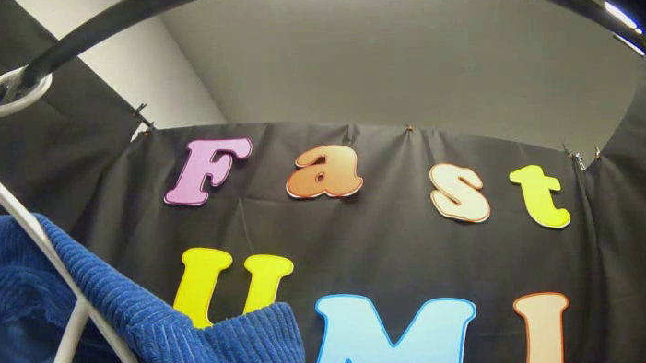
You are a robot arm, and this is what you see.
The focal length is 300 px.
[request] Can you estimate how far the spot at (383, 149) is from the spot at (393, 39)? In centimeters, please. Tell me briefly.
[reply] The spot at (393, 39) and the spot at (383, 149) are 125.4 cm apart.
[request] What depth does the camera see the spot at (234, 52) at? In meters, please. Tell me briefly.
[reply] In this image, the depth of the spot at (234, 52) is roughly 2.052 m.
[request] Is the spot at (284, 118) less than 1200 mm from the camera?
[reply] no
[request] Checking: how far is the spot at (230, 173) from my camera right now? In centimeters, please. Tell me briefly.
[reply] The spot at (230, 173) appears at a camera distance of 100.9 cm.
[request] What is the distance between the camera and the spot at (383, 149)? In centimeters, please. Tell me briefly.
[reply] From the viewpoint of this photo, the spot at (383, 149) is 97.9 cm away.
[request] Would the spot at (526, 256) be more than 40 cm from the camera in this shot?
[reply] yes
